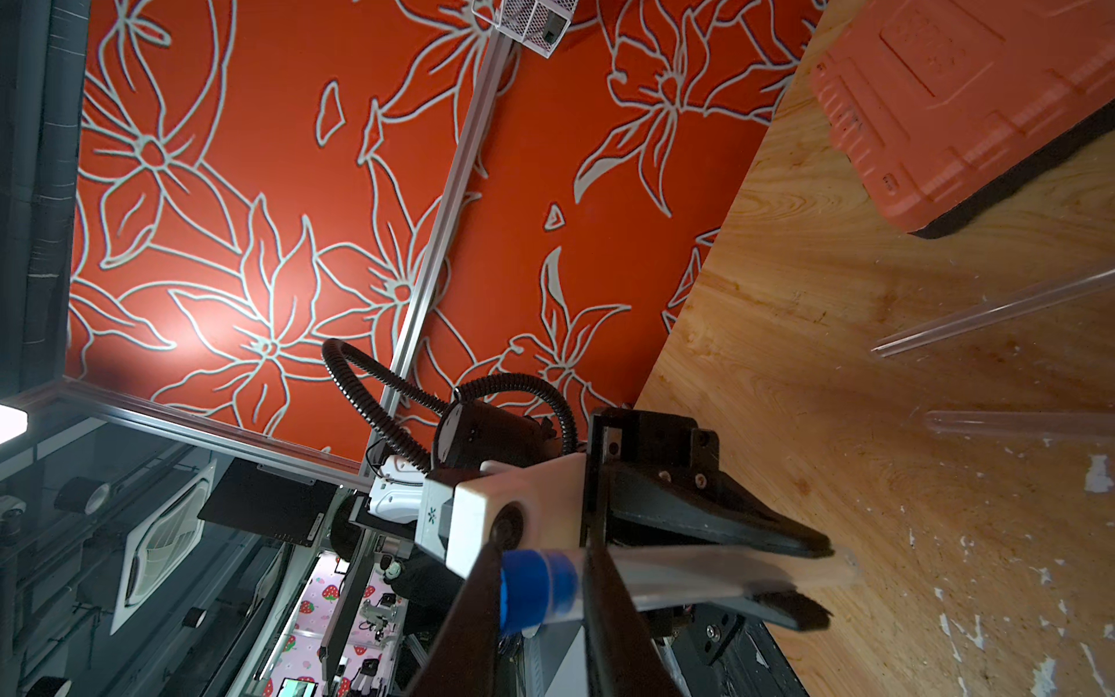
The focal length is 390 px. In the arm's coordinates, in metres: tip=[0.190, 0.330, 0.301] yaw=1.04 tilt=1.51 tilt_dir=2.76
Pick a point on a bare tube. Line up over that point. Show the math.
Bare tube: pixel (896, 344)
Where the gripper would land: right of the picture
Error right in the picture: about 0.031 m (as if seen from straight overhead; perspective puts the point's pixel left of the landing spot)
Error up in the picture: about 0.210 m
Picture right, in the arm's axes = (cos(yaw), sin(yaw)) = (cos(1.04), sin(1.04)) = (0.506, 0.862)
Picture up, in the arm's axes = (-sin(yaw), cos(yaw)) = (-0.862, 0.506)
Move = error right * picture right + error up * picture up = 0.031 * (0.506, 0.862) + 0.210 * (-0.862, 0.506) = (-0.165, 0.133) m
Goal = tip + move = (0.190, 0.330) + (-0.165, 0.133) = (0.025, 0.463) m
Distance to move = sqrt((-0.165)^2 + 0.133^2) = 0.212 m
Lined up before moving (within 0.02 m)? 0.212 >= 0.02, so no
